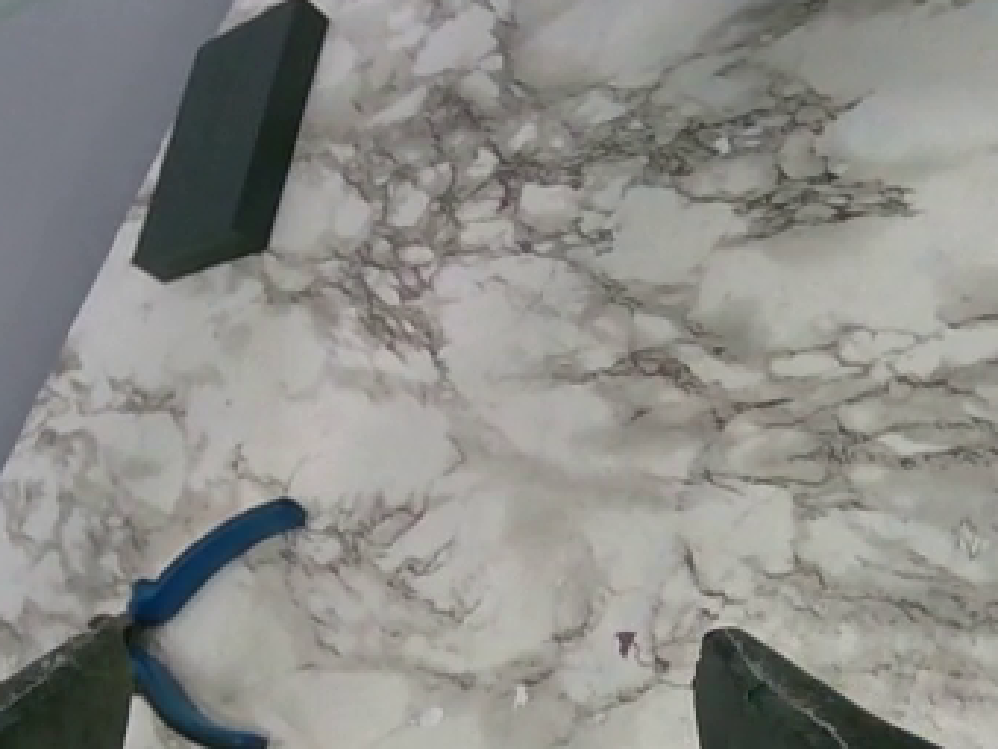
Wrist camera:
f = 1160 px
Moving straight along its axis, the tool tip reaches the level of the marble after 24.3 centimeters.
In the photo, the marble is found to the right of the gripper.
